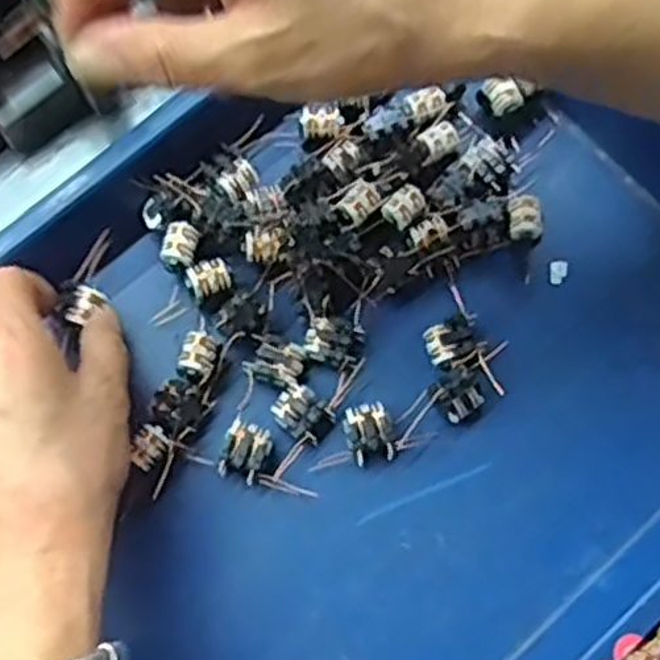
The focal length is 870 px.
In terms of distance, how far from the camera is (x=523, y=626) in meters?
0.351

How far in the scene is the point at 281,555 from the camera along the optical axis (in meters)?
0.360

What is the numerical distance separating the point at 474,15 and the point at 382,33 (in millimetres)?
31

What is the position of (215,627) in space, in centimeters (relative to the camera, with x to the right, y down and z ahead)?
(-4.8, 12.4, 35.0)

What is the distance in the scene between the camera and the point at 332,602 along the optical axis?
0.353 meters

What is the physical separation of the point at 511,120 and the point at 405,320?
109 mm

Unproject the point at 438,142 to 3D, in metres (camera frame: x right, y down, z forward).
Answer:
(0.048, -0.081, 0.399)

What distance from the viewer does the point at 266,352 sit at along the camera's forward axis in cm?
37.7

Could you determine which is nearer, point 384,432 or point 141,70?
point 141,70

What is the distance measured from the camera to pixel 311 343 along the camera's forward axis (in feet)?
1.249

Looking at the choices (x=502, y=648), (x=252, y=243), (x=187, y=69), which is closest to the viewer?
(x=187, y=69)

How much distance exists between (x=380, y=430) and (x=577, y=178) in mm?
156

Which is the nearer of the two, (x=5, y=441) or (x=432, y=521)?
(x=5, y=441)

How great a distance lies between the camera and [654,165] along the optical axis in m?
0.411

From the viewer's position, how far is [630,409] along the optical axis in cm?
38.7

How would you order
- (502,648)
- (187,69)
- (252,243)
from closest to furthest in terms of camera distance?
(187,69), (502,648), (252,243)

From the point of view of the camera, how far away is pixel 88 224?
38.6cm

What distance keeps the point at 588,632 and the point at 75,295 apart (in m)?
0.252

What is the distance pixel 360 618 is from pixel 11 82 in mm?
269

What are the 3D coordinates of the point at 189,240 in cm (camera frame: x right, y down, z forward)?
(-6.0, -3.7, 38.4)

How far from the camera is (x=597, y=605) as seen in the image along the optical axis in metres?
0.346

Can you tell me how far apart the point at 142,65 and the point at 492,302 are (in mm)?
185

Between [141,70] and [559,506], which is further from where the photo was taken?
[559,506]
